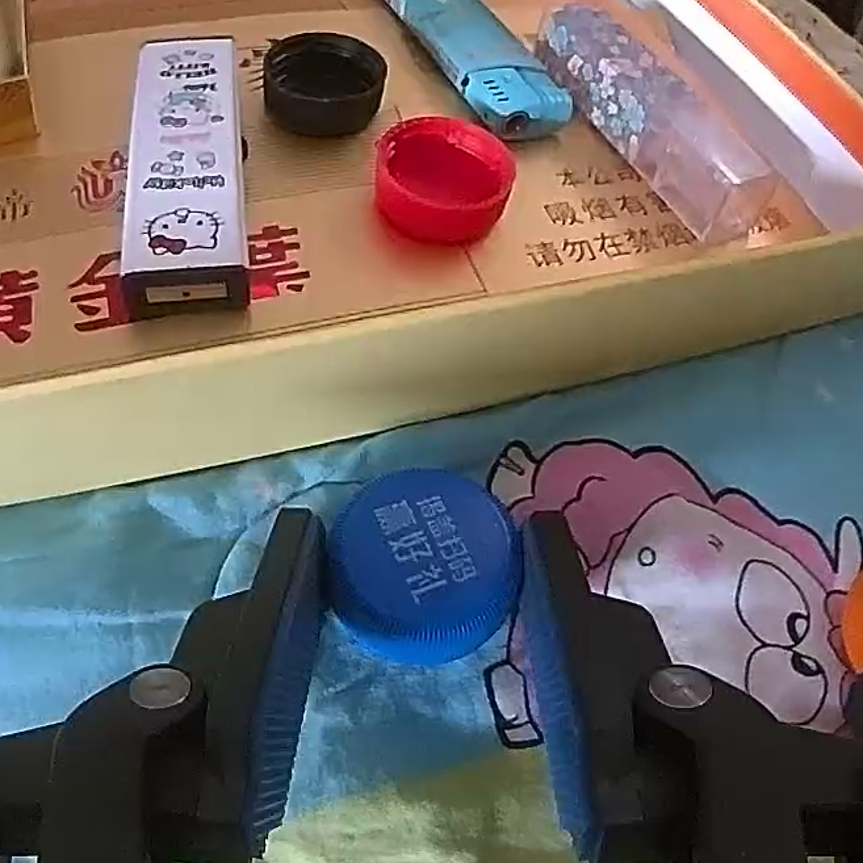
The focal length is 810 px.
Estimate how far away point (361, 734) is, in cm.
11.0
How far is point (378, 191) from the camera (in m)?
0.17
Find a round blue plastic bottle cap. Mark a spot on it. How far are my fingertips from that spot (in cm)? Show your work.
Where the fingertips would meet: pixel (426, 537), depth ≈ 13.1 cm
Round blue plastic bottle cap: pixel (424, 570), depth ≈ 11.7 cm
Forward = object depth - fingertip depth = 11.7 - 13.1 = -1.4 cm
Right of the fingertips ≈ 0.0 cm
Down from the fingertips ≈ 0.2 cm
Total distance = √(forward² + right² + down²) = √((-1.4)² + 0.0² + 0.2²) = 1.4 cm
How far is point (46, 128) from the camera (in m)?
0.18
